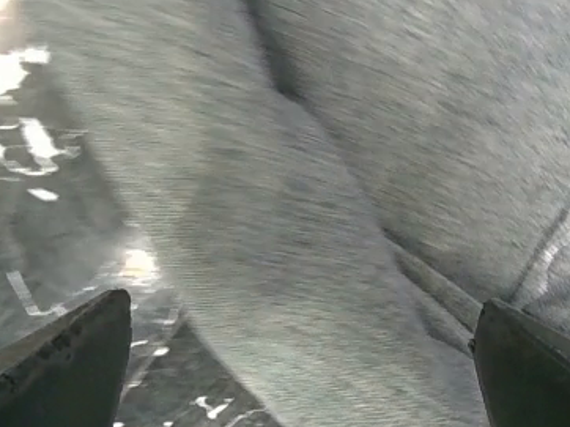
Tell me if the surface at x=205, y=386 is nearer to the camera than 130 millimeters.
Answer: No
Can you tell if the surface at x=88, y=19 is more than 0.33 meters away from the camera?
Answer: No
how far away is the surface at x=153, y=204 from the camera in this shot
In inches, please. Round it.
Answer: The surface at x=153, y=204 sits about 7 inches away.
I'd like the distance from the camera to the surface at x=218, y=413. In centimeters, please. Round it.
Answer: I'd estimate 22 centimeters.
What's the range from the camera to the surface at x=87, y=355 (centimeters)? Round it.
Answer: Roughly 12 centimeters from the viewpoint.
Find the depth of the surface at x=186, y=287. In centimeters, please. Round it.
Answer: Around 19 centimeters.
